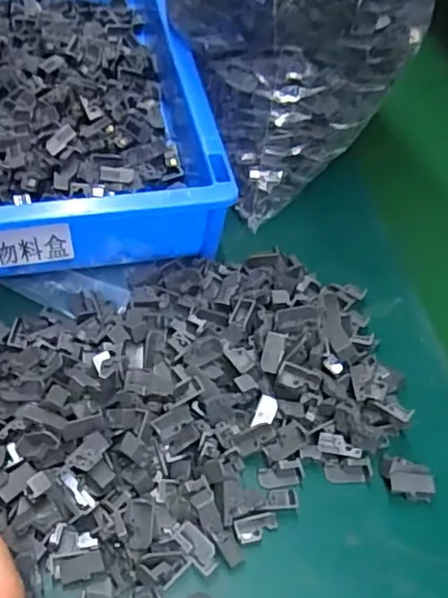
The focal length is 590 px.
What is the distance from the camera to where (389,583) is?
283 mm

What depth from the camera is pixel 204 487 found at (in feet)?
0.910

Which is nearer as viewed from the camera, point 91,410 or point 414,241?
point 91,410

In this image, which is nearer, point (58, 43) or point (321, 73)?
point (321, 73)

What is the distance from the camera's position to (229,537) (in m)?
0.275

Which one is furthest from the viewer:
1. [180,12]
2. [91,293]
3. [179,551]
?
[180,12]

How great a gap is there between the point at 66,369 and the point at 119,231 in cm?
8.6

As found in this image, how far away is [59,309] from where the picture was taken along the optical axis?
34.7 centimetres

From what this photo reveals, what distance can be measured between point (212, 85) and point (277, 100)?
4.9 cm

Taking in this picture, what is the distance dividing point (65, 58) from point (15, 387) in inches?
10.29

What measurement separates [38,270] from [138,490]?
0.499 ft

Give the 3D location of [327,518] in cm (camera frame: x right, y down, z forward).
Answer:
(5.1, 11.1, 29.8)

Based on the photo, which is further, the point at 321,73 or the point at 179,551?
the point at 321,73

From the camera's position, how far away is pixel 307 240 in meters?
0.414

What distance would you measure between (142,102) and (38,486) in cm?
29.1

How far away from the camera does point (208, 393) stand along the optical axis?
299 mm

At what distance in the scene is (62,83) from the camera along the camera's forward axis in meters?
0.420

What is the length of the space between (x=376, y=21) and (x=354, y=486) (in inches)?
10.16

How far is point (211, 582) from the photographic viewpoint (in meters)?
0.269

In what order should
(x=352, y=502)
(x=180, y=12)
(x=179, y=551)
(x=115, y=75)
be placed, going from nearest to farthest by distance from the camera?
1. (x=179, y=551)
2. (x=352, y=502)
3. (x=180, y=12)
4. (x=115, y=75)

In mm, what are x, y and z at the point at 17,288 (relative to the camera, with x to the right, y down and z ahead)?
(-127, -6, 353)

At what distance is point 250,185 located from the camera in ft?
1.341

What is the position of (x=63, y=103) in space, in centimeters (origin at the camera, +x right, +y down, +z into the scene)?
(-11.0, -13.1, 40.6)
